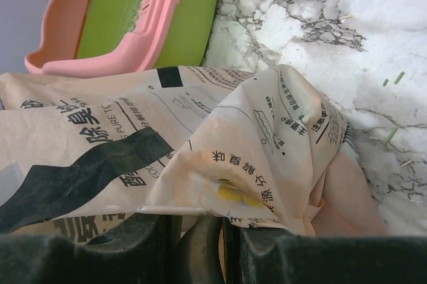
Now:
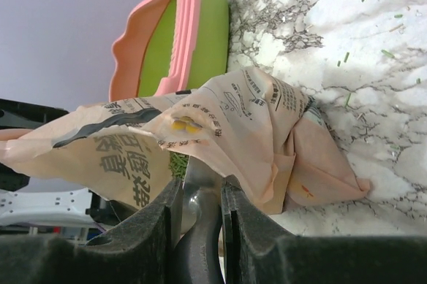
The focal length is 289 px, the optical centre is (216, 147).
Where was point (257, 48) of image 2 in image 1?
[259, 21]
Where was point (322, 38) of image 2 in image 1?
[363, 39]
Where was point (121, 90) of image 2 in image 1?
[58, 26]
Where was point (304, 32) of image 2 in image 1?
[337, 22]
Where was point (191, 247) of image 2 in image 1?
moved
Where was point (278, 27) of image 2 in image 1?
[297, 2]
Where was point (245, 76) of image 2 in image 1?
[278, 79]
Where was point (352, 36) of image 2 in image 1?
[414, 52]
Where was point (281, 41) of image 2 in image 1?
[299, 23]
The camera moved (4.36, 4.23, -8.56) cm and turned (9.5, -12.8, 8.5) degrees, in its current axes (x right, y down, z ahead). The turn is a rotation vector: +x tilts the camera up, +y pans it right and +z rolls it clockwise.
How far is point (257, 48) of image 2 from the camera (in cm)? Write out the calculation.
In image 1: (259, 21)
Lens distortion: small
With the camera's turn undone = (259, 21) rotated by (-9.5, 12.8, -8.5) degrees = (308, 60)
Shift in x = 308 - 257 = 51 px
Pixels from centre = 308 - 216 = 92 px
Depth = (focal length * move right - pixels from centre * move ahead) / shift = (289 * 4.36 - 92 * (-8.56)) / 51 = (1260.04 - (-787.52)) / 51 = 2047.56 / 51 = 40.1 cm
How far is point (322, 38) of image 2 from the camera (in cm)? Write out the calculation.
In image 1: (363, 39)
Lens distortion: small
With the camera's turn undone = (363, 39) rotated by (-9.5, 12.8, -8.5) degrees = (427, 53)
Shift in x = 427 - 322 = 105 px
Pixels from centre = 427 - 216 = 211 px
Depth = (focal length * move right - pixels from centre * move ahead) / shift = (289 * 4.36 - 211 * (-8.56)) / 105 = (1260.04 - (-1806.16)) / 105 = 3066.2 / 105 = 29.2 cm
